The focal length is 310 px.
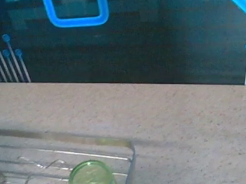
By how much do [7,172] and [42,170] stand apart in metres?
0.07

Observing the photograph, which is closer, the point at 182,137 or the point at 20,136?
the point at 182,137

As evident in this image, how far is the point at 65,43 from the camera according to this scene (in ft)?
2.21

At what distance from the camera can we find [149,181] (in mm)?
474

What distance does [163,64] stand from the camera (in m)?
0.65

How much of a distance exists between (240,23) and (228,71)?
97 mm

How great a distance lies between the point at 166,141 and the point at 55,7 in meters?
0.35

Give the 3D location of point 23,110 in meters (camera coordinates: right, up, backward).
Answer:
(-0.226, -0.040, -0.679)

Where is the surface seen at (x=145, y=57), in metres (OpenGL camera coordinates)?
(0.045, 0.069, -0.648)

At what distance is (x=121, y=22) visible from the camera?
61.4cm

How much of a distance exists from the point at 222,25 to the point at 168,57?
0.380 feet

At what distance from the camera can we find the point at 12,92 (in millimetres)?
743

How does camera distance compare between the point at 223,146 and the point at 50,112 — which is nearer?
the point at 223,146

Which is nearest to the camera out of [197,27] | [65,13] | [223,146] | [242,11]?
[223,146]

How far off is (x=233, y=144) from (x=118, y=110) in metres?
0.23

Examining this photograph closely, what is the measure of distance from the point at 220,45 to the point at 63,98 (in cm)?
34.5

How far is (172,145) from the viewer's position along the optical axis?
52.7 cm

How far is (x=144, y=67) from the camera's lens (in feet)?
2.17

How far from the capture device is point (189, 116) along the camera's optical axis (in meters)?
0.58

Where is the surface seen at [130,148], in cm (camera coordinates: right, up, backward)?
(1.2, -9.8, -52.3)

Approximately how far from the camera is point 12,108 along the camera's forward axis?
0.69m

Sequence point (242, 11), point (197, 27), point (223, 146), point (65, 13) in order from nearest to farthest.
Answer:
point (223, 146) → point (242, 11) → point (197, 27) → point (65, 13)

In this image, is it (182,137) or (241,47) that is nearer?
(182,137)
